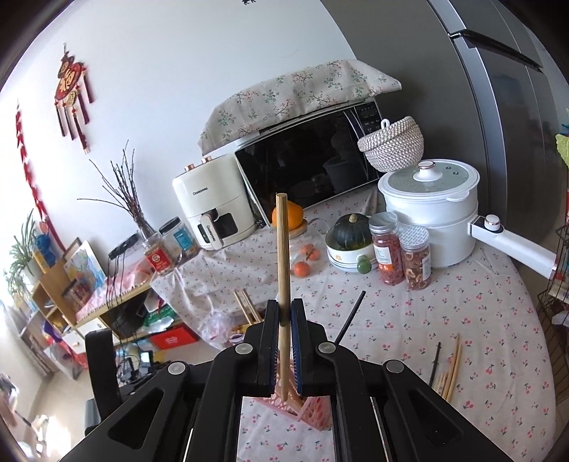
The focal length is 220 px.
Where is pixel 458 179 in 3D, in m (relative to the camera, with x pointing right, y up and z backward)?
(0.333, 0.137, -0.310)

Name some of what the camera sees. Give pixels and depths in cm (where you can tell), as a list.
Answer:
- holder [305, 405]: 20.5 cm
- wooden chopstick [282, 256]

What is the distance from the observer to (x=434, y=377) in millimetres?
230

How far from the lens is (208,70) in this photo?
0.65 metres

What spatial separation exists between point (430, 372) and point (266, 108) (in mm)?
659

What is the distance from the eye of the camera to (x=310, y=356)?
7.4 centimetres

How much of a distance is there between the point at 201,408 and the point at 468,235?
18.58 inches

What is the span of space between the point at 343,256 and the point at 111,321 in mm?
1157

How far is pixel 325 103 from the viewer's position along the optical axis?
481 millimetres

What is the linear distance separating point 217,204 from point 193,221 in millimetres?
114

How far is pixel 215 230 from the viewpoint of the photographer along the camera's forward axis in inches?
24.98

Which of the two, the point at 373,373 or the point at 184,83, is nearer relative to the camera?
the point at 373,373

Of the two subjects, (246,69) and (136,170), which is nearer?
(246,69)

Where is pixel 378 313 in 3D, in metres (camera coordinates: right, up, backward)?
(0.177, -0.121, -0.382)

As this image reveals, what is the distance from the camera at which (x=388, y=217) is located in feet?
1.22

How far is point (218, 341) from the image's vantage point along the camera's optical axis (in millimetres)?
709

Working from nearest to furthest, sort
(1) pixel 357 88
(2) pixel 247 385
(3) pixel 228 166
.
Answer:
(2) pixel 247 385 < (1) pixel 357 88 < (3) pixel 228 166

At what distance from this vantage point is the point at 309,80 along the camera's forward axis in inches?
17.59
